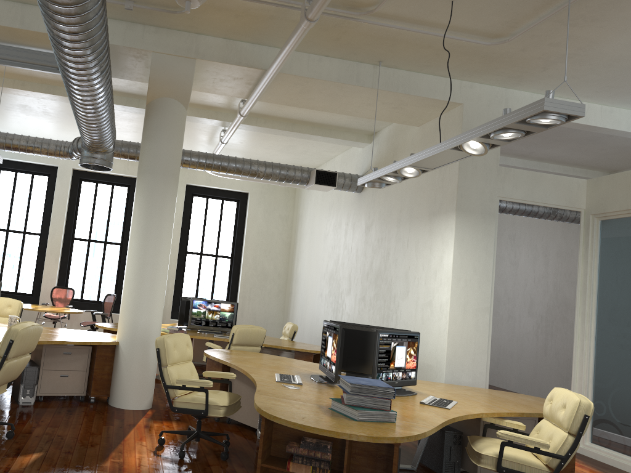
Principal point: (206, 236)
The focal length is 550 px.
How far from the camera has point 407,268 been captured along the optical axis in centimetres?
774

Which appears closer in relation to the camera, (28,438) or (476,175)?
(28,438)

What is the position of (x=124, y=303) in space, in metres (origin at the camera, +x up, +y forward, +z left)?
(-0.79, 6.48, 0.97)

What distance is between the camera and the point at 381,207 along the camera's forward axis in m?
8.81

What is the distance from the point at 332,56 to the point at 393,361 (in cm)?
375

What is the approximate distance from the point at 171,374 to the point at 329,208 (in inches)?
279

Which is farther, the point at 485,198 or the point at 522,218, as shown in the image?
the point at 522,218

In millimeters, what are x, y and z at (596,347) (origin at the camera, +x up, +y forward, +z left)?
(-1353, 6683, -4768)

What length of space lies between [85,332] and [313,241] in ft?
20.6

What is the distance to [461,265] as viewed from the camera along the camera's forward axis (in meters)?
6.70

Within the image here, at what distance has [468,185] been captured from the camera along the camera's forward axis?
679cm

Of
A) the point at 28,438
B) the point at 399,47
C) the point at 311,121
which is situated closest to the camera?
the point at 28,438

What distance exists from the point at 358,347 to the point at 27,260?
1503 centimetres

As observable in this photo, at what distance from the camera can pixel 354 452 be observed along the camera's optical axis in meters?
3.62

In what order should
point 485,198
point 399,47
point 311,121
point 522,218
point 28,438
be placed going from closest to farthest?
1. point 28,438
2. point 399,47
3. point 485,198
4. point 311,121
5. point 522,218

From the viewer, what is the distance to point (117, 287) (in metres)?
13.2

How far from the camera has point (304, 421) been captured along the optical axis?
3.34m

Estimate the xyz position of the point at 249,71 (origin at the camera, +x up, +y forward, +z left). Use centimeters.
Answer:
(200, 663, -53)

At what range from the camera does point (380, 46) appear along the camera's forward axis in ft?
20.5

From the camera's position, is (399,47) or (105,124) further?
(105,124)

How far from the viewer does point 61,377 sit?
20.6 feet

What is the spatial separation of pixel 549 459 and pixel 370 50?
4527mm

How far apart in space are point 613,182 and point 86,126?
21.3 ft
